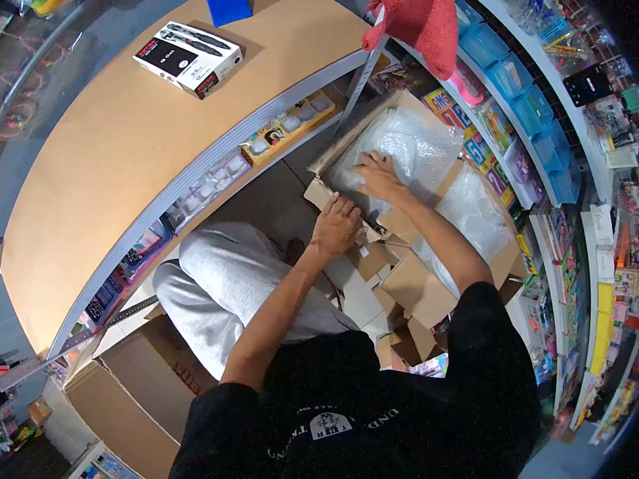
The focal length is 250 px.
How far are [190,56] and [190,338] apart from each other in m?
0.52

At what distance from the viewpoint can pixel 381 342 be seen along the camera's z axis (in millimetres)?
1039

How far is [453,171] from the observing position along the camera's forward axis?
528mm

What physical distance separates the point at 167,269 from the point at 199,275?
0.426 feet

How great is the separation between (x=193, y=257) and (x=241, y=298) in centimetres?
12.8

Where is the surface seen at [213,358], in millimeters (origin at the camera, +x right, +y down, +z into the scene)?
(-216, 249, 433)

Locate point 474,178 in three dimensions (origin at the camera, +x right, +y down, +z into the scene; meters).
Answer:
(0.394, -0.153, 0.517)

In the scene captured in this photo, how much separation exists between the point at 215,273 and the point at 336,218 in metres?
0.26

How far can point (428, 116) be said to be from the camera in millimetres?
540

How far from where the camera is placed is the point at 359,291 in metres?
1.04

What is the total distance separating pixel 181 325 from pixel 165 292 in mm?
85

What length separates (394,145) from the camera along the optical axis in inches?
22.28

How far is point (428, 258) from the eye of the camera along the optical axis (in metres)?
0.52

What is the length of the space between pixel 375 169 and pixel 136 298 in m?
1.08

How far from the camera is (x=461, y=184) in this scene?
51.9cm

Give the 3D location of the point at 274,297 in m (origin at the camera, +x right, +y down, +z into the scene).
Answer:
(-0.072, 0.093, 0.383)

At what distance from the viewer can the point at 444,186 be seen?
1.724ft

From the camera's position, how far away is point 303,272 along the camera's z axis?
41.1 cm
